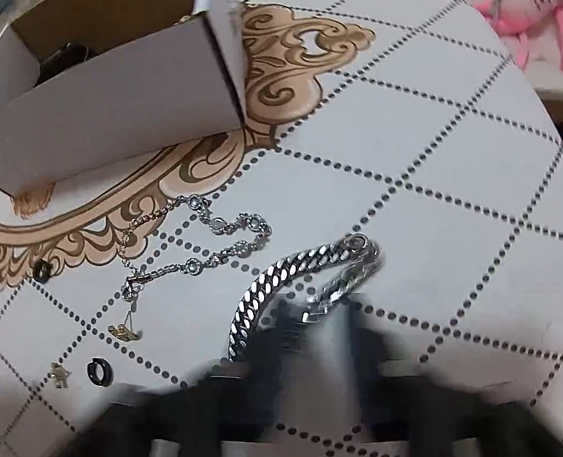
Input: From this vantage point, how far off is point (114,300) (centimetres)?
Output: Roughly 14.2 cm.
Input: please estimate depth for point (142,88)
I need it in centimetres.
Output: Roughly 12.3 cm.
Input: how far past point (139,57) is point (382,246), depth-wise
I need it in centimetres.
Output: Roughly 2.5 cm.
Input: depth from camera for point (423,259)
I need it in centimetres.
Output: Roughly 12.8 cm.
Input: Estimate how far from the lens point (254,255) is. I need it in centimetres.
Output: Roughly 14.0 cm.
